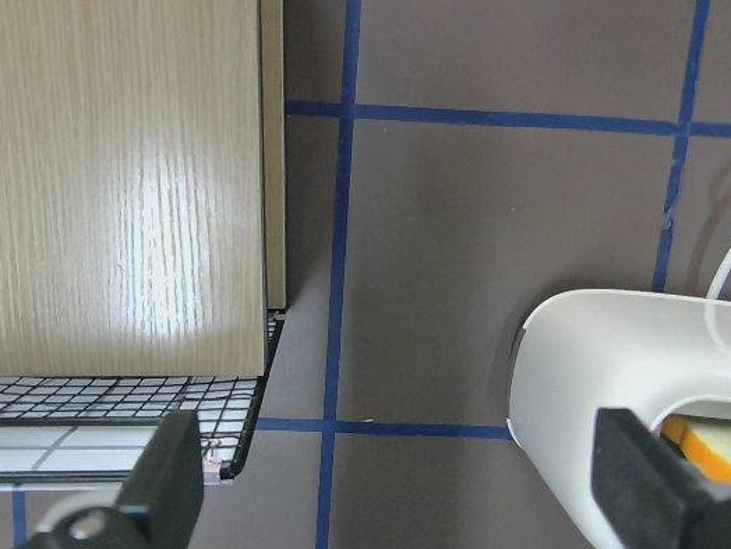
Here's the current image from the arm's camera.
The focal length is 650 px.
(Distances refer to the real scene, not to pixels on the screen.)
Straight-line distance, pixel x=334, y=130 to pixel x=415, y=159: 6.2 cm.
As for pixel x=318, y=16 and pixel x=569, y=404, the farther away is pixel x=318, y=16.
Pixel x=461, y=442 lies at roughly 50.0 cm from the camera.
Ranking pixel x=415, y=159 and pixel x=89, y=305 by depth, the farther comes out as pixel x=415, y=159.
